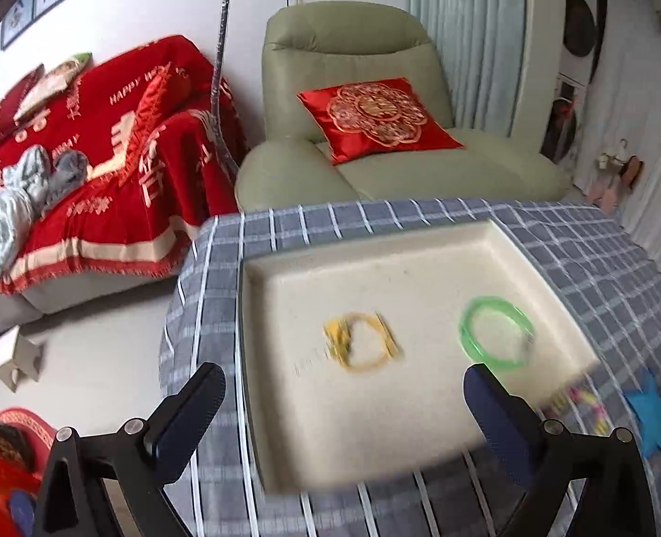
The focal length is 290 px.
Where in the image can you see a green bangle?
(496, 332)

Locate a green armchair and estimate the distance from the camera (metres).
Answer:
[388,117], 0.781 metres

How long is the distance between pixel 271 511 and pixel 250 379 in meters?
0.098

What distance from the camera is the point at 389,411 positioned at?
0.189m

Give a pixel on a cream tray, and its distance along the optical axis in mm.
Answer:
(294, 412), 193 mm

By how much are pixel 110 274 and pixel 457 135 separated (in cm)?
129.1

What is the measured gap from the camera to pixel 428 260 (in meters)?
0.304

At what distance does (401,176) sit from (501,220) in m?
0.345

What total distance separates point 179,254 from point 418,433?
0.778 m

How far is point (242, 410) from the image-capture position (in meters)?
0.198

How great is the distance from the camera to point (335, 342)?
0.227 metres

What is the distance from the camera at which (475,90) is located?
0.955 meters

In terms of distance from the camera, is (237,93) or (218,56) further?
(237,93)

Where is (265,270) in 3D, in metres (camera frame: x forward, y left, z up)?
(0.284, 0.065, -0.001)

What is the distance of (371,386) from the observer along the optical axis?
20.5cm

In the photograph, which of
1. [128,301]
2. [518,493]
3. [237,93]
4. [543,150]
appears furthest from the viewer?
[543,150]

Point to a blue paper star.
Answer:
[650, 412]

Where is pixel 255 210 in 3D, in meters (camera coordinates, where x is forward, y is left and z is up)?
(0.538, 0.145, 0.113)

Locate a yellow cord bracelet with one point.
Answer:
[362,344]

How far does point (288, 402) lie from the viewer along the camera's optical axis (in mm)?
198

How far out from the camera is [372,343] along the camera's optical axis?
232mm

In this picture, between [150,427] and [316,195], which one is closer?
[150,427]
